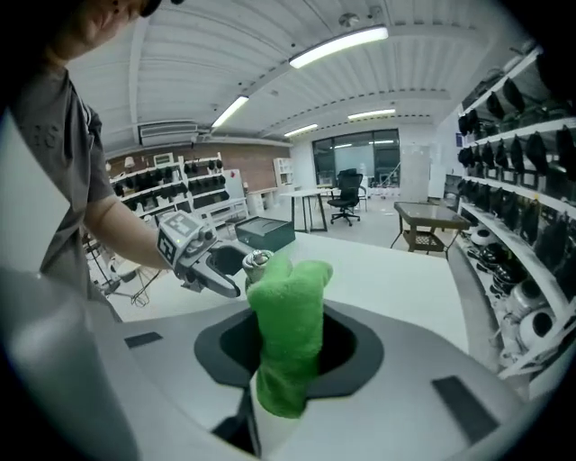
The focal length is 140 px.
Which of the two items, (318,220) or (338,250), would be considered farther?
(318,220)

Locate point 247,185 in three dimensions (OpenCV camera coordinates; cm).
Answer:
(-154.7, -160.7, 449.9)

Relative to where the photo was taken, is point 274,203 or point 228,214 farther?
point 274,203

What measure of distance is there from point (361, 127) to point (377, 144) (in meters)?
0.896

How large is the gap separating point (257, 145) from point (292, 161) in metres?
1.957

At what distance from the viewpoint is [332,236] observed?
223.4cm

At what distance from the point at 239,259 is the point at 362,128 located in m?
6.100

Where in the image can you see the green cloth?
(288, 334)

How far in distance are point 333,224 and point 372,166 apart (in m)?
3.678

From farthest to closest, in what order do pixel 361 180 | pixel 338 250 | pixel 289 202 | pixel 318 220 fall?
pixel 289 202
pixel 318 220
pixel 361 180
pixel 338 250

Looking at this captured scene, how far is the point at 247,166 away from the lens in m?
4.396

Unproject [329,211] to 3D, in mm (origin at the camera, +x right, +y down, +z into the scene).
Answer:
(1007, -529, 3543)

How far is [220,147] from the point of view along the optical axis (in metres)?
3.520

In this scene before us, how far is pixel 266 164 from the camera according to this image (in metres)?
5.074

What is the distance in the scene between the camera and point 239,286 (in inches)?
13.61

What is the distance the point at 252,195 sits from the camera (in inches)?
165.56

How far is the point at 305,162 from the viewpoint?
18.953 feet

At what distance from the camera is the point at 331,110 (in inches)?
110.75
